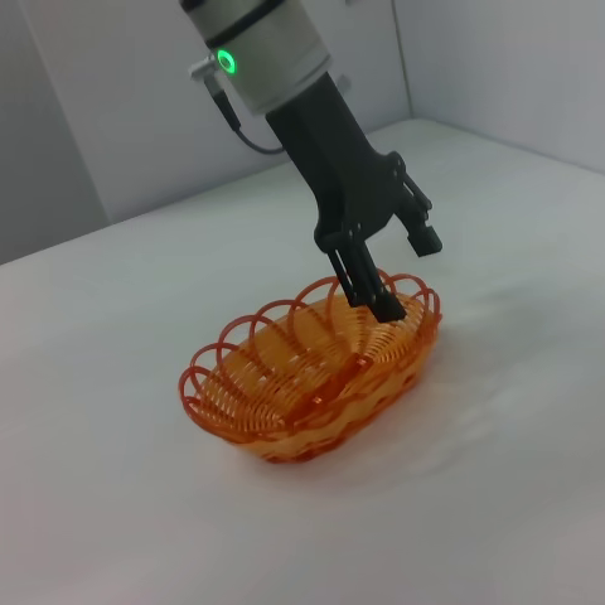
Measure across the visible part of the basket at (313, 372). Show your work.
Real span ≈ 16.3 cm
Opposite edges: (198, 425), (439, 310)
Span in the image = sqrt((439 - 198)^2 + (425 - 310)^2) = 267 px
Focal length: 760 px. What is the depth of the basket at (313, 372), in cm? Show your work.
Depth = focal length * real span / span in the image = 760 * 16.3 / 267 = 46.4 cm
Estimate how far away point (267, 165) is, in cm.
91.7
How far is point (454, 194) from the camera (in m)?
0.714
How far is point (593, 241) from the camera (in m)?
0.572
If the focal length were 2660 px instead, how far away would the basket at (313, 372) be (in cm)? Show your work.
Depth = focal length * real span / span in the image = 2660 * 16.3 / 267 = 162.4 cm
